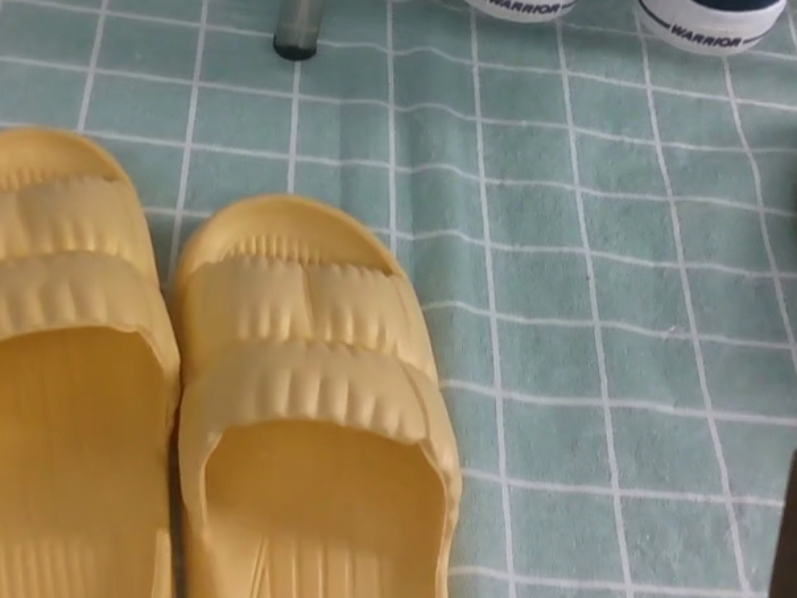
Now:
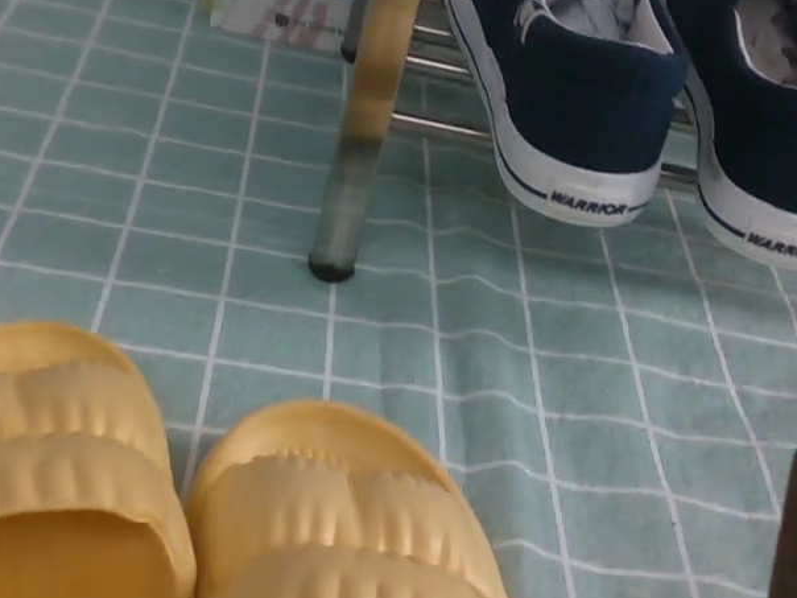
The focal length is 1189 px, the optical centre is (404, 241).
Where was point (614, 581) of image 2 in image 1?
[532, 329]
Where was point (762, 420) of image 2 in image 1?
[680, 176]
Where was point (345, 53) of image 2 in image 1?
out of view
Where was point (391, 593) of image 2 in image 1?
[331, 383]
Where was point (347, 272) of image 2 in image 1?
[310, 51]
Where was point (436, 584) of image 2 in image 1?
[369, 369]
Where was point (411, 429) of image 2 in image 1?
[363, 211]
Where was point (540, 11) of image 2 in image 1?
out of view
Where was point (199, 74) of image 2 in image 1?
out of view
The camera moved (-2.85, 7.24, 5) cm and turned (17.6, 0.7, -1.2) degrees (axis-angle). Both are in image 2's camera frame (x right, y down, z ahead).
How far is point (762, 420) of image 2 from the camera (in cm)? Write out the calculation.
Match in image 1: (680, 176)
Lens distortion: small
Without the rotation = (680, 176) rotated by (-17.6, -0.7, 1.2) degrees = (671, 553)
Disparity in y = 553 - 420 = 133 px
Pixels from centre = 553 - 241 = 312 px
Depth = (focal length * move down - pixels from centre * move ahead) / disparity = (1189 * 7.24 - 312 * 5) / 133 = (8608.36 - 1560) / 133 = 7048.36 / 133 = 53.0 cm
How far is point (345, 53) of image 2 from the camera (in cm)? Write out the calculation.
Match in image 1: out of view, so can't triangulate
Depth by eye: about 71.8 cm
